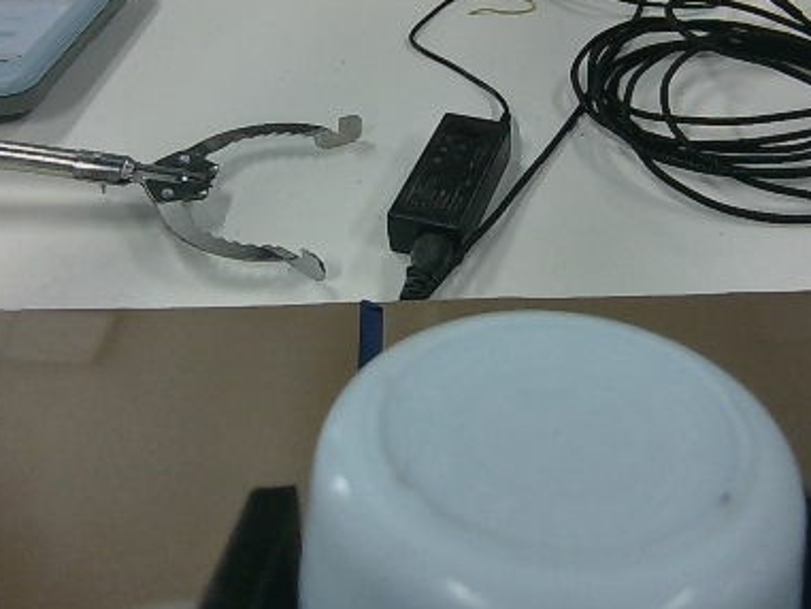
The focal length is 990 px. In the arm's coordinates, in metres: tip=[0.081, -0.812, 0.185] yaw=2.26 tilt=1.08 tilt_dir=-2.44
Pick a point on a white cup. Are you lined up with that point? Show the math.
White cup: at (554, 501)
Spot straight below the gripper: (524, 528)
Error right in the picture ≈ 0.001 m
Error up in the picture ≈ -0.027 m (measured parallel to the ground, though from here the point appears above the landing spot)
Picture right, in the arm's axes = (cos(yaw), sin(yaw)) = (cos(2.26), sin(2.26)) = (-0.636, 0.772)
Picture up, in the arm's axes = (-sin(yaw), cos(yaw)) = (-0.772, -0.636)
Move = error right × picture right + error up × picture up = 0.001 × (-0.636, 0.772) + (-0.027) × (-0.772, -0.636) = (0.020, 0.018) m
Target = tip + move = (0.081, -0.812) + (0.020, 0.018) = (0.101, -0.794) m
Length of the move = √(0.020² + 0.018²) = 0.027 m
Lined up (within 0.02 m)? 0.027 ≥ 0.02, so no
